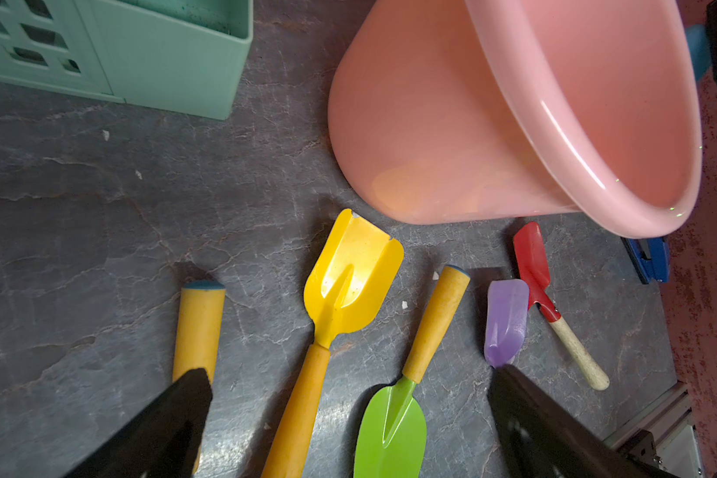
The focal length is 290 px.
Along the gripper's pointing direction, the red shovel at (529, 246) lies ahead of the fingertips by 254 mm.
For alignment with the red shovel at (529, 246), the direction of travel is right.
The sideways and vertical offset from the gripper's axis to the green trowel is 37 mm to the right and 179 mm down.
